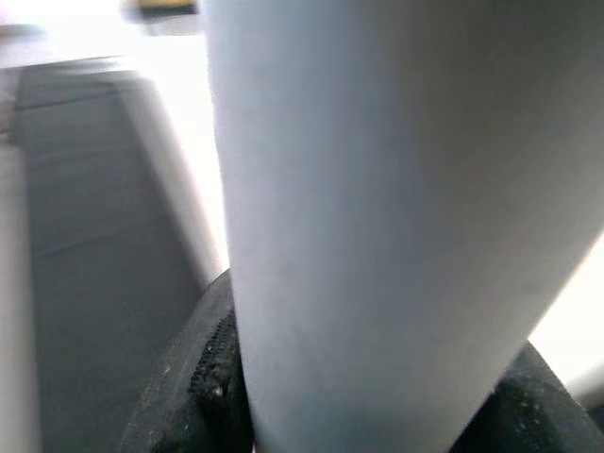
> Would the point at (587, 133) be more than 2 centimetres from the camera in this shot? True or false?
true
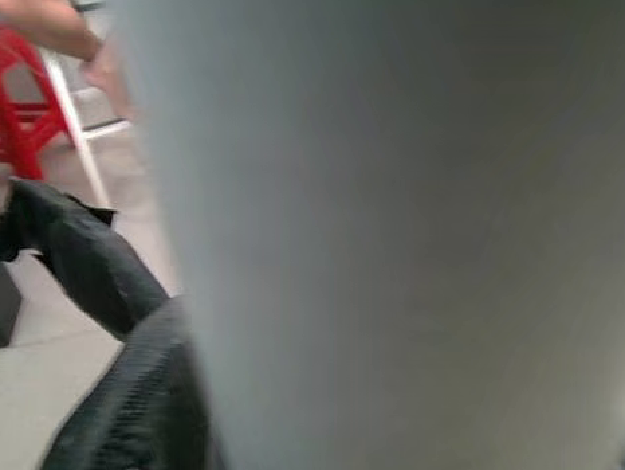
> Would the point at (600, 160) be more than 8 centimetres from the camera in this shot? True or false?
false
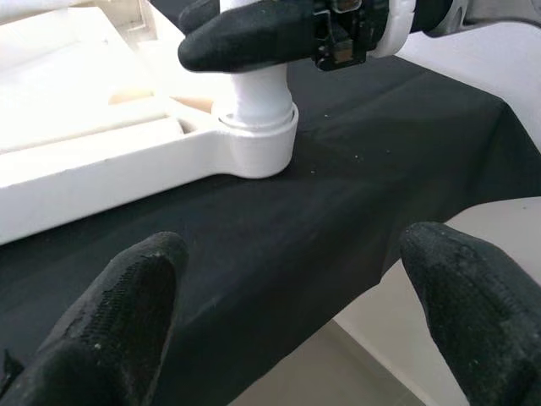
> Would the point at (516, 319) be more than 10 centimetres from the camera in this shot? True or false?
false
